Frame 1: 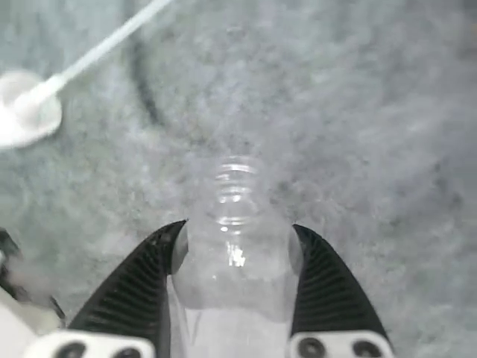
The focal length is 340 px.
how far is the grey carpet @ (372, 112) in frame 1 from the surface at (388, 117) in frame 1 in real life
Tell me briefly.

Just about 0.6 cm.

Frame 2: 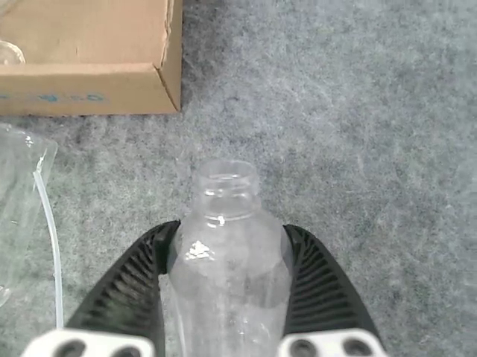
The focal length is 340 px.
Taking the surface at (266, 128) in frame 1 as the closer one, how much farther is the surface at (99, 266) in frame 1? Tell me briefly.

Something like 4.9 cm.

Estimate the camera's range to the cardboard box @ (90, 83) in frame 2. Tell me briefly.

Roughly 15.0 cm from the viewpoint.

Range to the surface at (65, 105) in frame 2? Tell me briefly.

Close to 17.9 cm.

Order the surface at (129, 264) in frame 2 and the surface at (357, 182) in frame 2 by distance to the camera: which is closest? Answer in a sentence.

The surface at (129, 264) in frame 2 is in front.

